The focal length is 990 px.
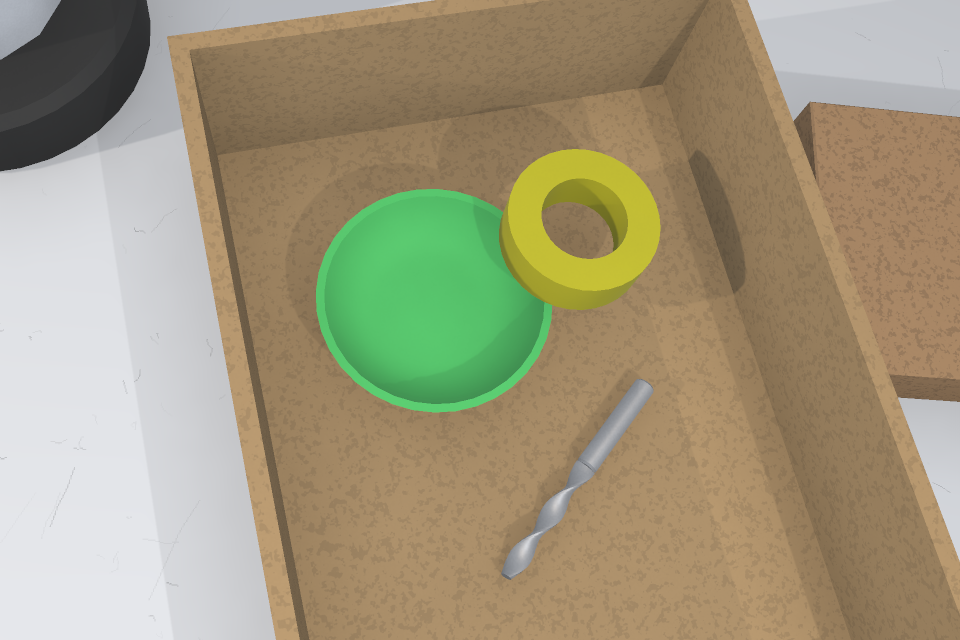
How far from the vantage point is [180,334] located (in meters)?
0.366

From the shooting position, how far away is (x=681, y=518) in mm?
364

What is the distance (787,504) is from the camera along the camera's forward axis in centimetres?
37.1

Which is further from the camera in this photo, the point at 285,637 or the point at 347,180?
the point at 347,180

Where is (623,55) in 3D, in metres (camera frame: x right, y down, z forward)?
(0.057, -0.105, 0.391)

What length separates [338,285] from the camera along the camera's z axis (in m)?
0.363

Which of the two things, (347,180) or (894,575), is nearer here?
(894,575)

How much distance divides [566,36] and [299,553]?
210 mm

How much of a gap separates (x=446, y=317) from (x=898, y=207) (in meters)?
0.181

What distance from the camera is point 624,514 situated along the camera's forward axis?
1.188 ft

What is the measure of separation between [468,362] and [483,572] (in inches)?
2.99

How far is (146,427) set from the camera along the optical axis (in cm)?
35.4

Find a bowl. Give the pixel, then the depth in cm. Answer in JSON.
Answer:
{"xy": [428, 303], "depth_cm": 37.4}

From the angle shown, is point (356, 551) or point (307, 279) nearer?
point (356, 551)

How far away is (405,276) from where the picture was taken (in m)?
0.376

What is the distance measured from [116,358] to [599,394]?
17.9 centimetres

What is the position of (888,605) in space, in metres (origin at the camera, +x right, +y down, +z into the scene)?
(0.136, 0.095, 0.329)

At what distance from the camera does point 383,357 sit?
36.5 cm
